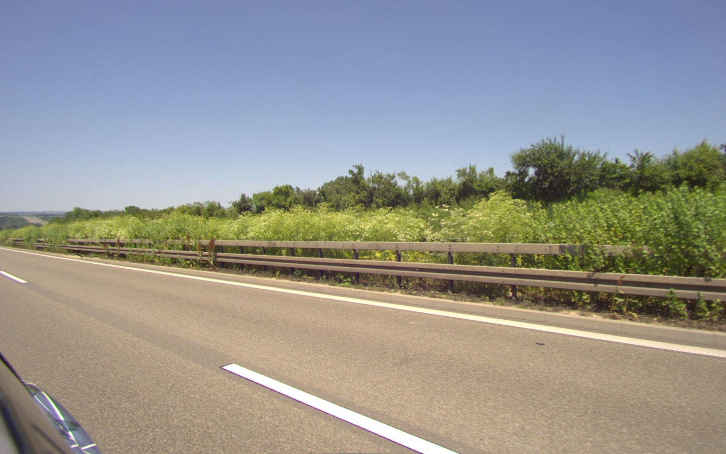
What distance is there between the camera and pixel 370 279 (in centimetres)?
1031

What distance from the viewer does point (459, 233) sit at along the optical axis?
8331 mm

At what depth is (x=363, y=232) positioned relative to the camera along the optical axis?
34.4 feet

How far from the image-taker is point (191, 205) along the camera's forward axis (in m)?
71.3

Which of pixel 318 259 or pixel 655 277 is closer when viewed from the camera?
pixel 655 277

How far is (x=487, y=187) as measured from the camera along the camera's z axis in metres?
33.7

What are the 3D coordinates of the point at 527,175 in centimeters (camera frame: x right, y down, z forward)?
(1497, -429, 3315)

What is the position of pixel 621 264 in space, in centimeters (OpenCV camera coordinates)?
(405, 58, 579)

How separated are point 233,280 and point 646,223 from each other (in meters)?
10.3

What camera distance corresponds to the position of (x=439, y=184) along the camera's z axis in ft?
121

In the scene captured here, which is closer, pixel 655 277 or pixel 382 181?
pixel 655 277

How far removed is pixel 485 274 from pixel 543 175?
2571 centimetres

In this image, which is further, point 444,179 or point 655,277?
point 444,179

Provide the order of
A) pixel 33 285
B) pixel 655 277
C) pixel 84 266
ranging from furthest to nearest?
pixel 84 266, pixel 33 285, pixel 655 277

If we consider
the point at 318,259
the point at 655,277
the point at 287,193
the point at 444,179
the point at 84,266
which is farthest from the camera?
the point at 287,193

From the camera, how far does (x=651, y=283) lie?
18.2 ft

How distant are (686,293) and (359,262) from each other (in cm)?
589

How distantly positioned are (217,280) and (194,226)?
4031mm

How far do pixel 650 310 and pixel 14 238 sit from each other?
59.9 meters

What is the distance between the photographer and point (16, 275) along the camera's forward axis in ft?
48.8

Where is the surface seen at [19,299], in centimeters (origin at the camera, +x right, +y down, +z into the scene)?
(-805, 171, 899)

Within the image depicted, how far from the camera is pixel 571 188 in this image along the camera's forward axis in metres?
29.4

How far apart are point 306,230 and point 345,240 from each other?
143cm
